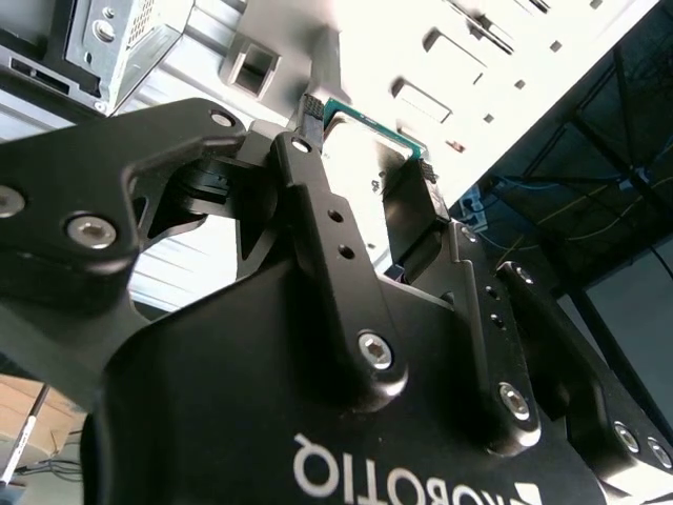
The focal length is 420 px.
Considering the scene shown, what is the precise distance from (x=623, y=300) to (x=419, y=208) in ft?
4.545

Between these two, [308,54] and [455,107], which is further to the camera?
[455,107]

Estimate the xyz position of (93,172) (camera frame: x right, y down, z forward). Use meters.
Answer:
(-0.043, -0.014, 0.074)

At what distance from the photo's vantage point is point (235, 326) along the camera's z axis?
0.227ft

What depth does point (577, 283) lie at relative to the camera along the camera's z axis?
1.380 m

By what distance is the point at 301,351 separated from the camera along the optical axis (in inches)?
2.82

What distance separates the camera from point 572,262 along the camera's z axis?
169.0 cm

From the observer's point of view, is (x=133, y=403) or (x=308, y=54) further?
(x=308, y=54)

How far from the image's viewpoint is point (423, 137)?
1.355 feet

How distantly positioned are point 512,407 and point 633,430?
43 mm

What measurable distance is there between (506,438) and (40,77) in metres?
0.258

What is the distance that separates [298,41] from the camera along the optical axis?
13.78 inches

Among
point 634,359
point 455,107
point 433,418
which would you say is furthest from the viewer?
point 634,359

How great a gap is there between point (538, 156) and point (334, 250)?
1460 millimetres

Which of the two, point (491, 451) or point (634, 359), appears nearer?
point (491, 451)

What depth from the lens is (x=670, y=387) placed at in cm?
108.5

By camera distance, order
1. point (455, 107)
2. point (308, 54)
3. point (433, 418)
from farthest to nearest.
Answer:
point (455, 107), point (308, 54), point (433, 418)

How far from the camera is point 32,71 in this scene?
0.208 m

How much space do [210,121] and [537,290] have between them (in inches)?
4.20

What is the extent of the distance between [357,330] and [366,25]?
0.338m

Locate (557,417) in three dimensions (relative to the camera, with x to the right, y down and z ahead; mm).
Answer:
(57, 42, 105)

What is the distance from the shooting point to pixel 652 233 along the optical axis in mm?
1597

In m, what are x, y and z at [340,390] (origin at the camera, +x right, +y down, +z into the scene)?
(0.001, 0.022, 0.066)
